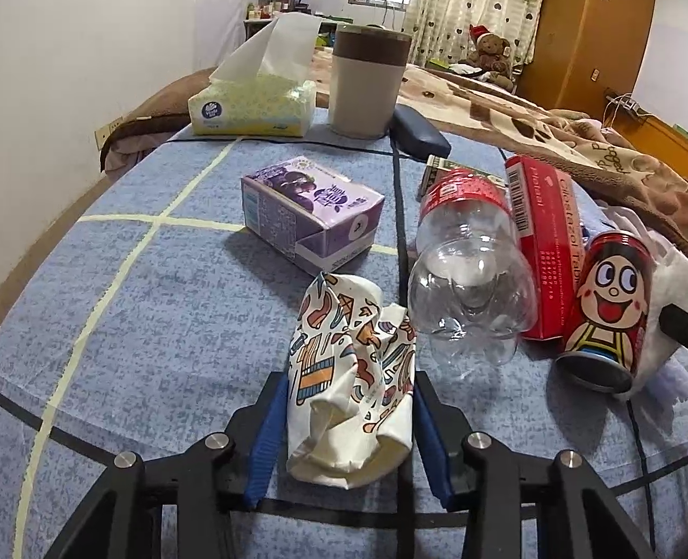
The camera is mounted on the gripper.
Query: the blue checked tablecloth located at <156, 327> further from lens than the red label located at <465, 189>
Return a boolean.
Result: False
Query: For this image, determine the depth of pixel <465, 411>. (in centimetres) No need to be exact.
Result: Estimated at 13 cm.
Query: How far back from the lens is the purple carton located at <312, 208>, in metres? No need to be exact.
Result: About 0.16 m.
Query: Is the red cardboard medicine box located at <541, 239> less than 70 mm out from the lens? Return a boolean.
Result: False
